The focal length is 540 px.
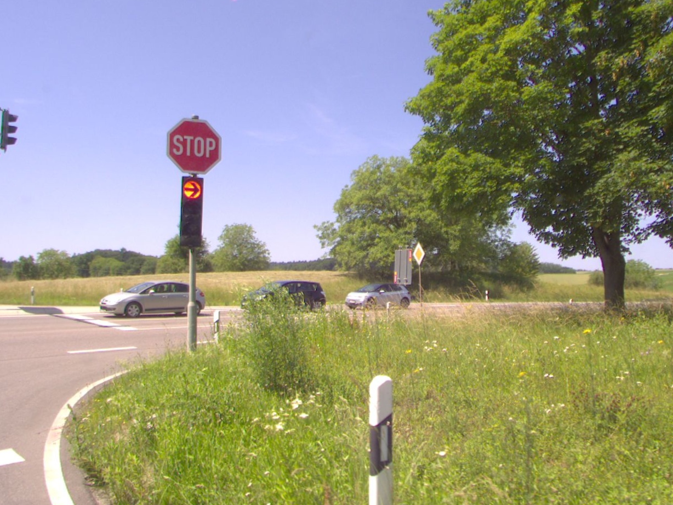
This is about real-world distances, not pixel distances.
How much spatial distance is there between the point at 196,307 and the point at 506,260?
139 feet

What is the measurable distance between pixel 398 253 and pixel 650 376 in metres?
38.0

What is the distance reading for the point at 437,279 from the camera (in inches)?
2130

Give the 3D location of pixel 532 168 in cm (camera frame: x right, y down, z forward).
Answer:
(489, -199, 1328)

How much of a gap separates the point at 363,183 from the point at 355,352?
44.9m

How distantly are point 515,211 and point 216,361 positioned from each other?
377 inches

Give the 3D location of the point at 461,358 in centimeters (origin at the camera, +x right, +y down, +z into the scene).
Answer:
(172, 139, 724)

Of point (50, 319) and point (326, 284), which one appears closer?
point (50, 319)

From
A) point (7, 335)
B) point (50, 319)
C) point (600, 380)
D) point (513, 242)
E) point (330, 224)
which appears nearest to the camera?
point (600, 380)

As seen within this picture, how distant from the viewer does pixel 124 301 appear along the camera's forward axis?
2172cm

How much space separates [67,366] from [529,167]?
1105cm

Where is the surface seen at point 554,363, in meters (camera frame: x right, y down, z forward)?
(2.69, 1.31, 6.46)

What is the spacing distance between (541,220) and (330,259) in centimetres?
4034

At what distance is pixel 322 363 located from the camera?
7961mm

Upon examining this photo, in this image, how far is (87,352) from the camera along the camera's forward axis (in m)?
12.3

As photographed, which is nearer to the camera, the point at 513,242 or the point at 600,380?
the point at 600,380

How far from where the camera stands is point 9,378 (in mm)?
8848

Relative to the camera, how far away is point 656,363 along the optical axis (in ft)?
23.2

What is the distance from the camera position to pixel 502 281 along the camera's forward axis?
191 feet

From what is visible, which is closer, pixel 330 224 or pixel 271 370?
pixel 271 370

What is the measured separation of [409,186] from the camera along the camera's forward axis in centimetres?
5438

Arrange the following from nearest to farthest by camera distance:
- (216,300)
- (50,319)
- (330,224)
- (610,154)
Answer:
(610,154) → (50,319) → (216,300) → (330,224)

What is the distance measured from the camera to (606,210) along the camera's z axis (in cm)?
1224
